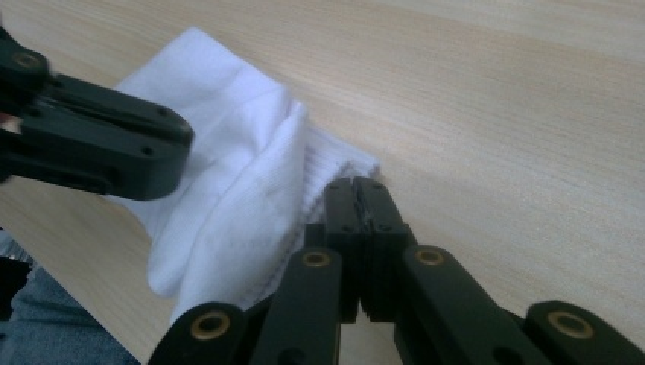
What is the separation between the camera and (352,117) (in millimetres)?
140

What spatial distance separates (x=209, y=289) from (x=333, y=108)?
3.53 inches

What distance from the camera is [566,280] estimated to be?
0.106m

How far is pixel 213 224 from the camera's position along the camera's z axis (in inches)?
3.48

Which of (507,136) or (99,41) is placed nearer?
(507,136)

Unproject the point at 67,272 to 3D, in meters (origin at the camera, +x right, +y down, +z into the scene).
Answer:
(-0.132, 0.047, 0.170)

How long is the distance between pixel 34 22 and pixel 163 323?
0.743 feet

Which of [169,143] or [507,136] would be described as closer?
[169,143]

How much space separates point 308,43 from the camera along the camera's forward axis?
0.155m

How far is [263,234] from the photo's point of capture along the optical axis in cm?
9.0

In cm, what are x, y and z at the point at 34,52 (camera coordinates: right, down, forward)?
(-8.7, -3.9, 10.0)

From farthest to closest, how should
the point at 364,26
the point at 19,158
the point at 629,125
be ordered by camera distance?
the point at 364,26 > the point at 629,125 > the point at 19,158

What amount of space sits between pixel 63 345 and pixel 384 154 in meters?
0.241

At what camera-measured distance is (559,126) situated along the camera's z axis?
0.116 m

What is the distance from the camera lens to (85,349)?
210mm

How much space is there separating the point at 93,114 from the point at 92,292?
11.5 centimetres

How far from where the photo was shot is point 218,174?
108mm
